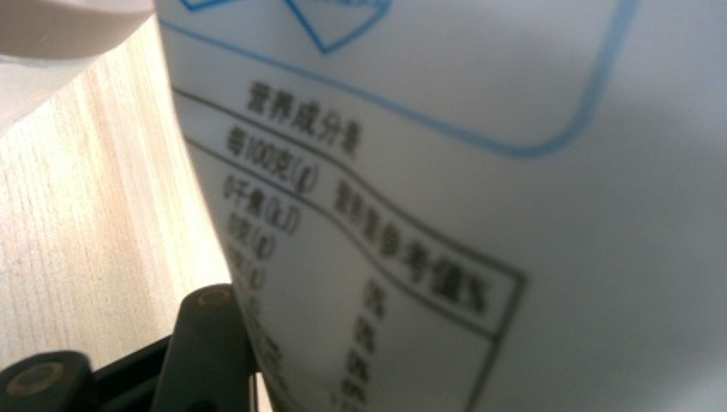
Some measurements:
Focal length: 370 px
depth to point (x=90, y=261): 131 millimeters
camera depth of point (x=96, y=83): 158 millimeters
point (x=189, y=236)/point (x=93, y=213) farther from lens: point (x=189, y=236)
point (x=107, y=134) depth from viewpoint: 154 millimeters
